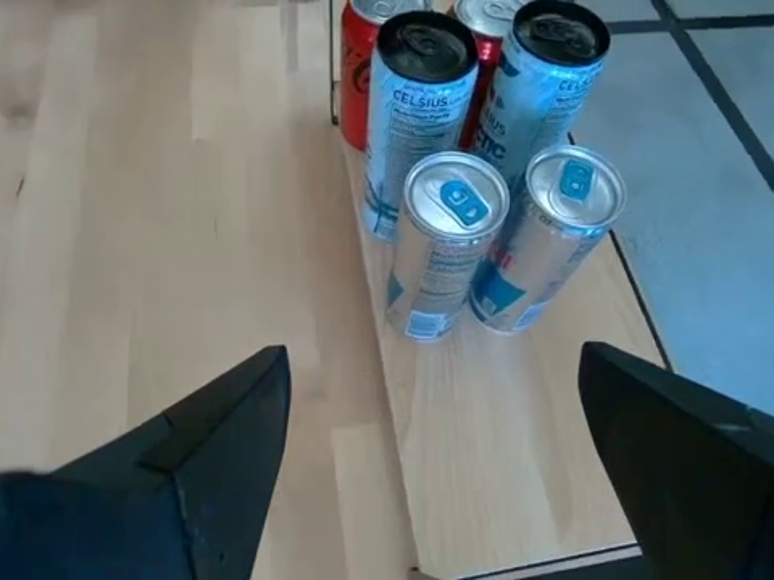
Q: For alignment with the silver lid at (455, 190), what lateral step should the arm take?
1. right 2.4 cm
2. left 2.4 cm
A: 1
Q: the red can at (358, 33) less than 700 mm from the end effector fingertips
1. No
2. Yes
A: 2
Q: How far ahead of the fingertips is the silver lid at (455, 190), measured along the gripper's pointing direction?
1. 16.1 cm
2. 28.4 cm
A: 1
